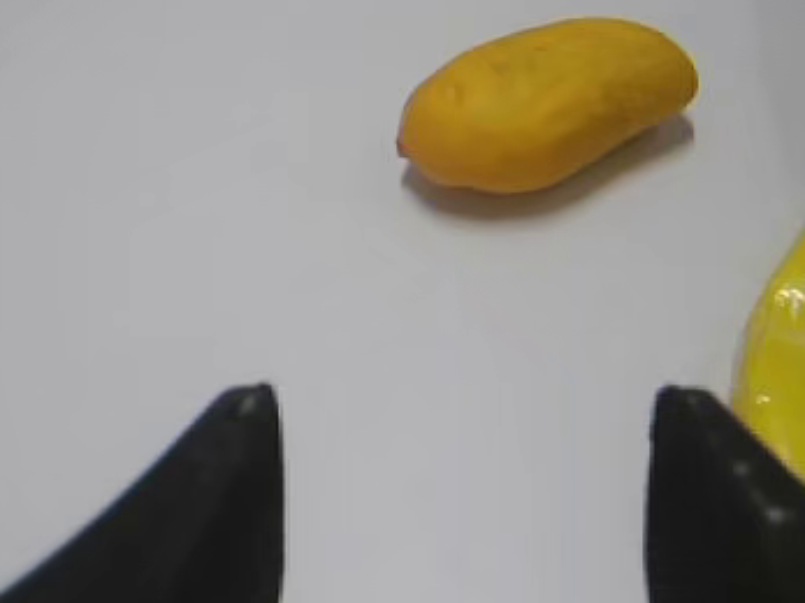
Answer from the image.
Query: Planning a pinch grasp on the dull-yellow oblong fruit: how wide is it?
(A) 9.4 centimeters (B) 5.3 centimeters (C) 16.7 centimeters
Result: B
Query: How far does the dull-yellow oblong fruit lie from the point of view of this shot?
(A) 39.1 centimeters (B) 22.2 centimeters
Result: A
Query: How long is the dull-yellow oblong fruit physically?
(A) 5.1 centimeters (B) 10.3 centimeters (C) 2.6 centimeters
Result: B
